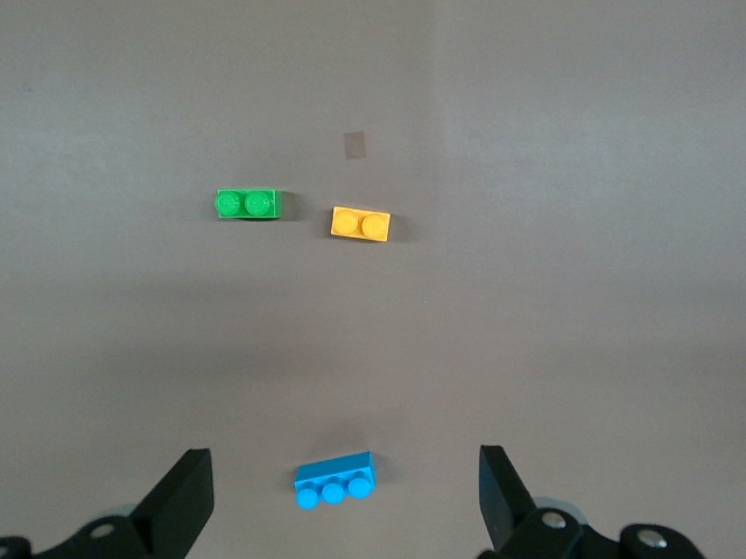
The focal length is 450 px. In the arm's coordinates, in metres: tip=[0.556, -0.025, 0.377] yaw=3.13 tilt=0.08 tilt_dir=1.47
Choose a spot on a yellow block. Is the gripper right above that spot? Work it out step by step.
Yellow block: at (356, 224)
Where the gripper would land: (370, 283)
Offset right in the image ~ -0.013 m
Offset up in the image ~ 0.073 m
Image right, in the arm's axes = (cos(yaw), sin(yaw)) = (cos(3.13), sin(3.13)) = (-1.000, 0.012)
Image up, in the arm's axes = (-sin(yaw), cos(yaw)) = (-0.012, -1.000)
Move = offset right * image right + offset up * image up = -0.013 * (-1.000, 0.012) + 0.073 * (-0.012, -1.000) = (0.012, -0.073) m
Target = tip + move = (0.556, -0.025) + (0.012, -0.073) = (0.568, -0.098) m
Distance to move = sqrt(0.012**2 + (-0.073)**2) = 0.074 m
Lined up (within 0.02 m)? 0.074 >= 0.02, so no
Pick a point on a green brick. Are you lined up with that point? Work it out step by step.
Green brick: at (234, 204)
Where the gripper would land: (370, 283)
Offset right in the image ~ -0.140 m
Offset up in the image ~ 0.095 m
Image right, in the arm's axes = (cos(yaw), sin(yaw)) = (cos(3.13), sin(3.13)) = (-1.000, 0.012)
Image up, in the arm's axes = (-sin(yaw), cos(yaw)) = (-0.012, -1.000)
Move = offset right * image right + offset up * image up = -0.140 * (-1.000, 0.012) + 0.095 * (-0.012, -1.000) = (0.139, -0.097) m
Target = tip + move = (0.556, -0.025) + (0.139, -0.097) = (0.695, -0.122) m
Distance to move = sqrt(0.139**2 + (-0.097)**2) = 0.169 m
Lined up (within 0.02 m)? 0.169 >= 0.02, so no
